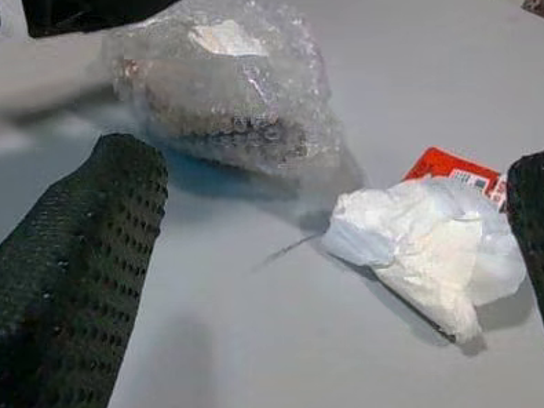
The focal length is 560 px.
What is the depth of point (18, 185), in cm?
22.0
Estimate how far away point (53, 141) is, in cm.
24.7
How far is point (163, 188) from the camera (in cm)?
9.8
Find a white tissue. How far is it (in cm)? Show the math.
Location: (433, 236)
Edges: (360, 191), (508, 294)
Apparent size = sqrt((508 - 360)**2 + (294 - 191)**2) = 180 px
Physical size ~ 6.5 cm
Distance from the camera = focal length * physical size / apparent size = 560 * 6.5 / 180 = 20.2 cm
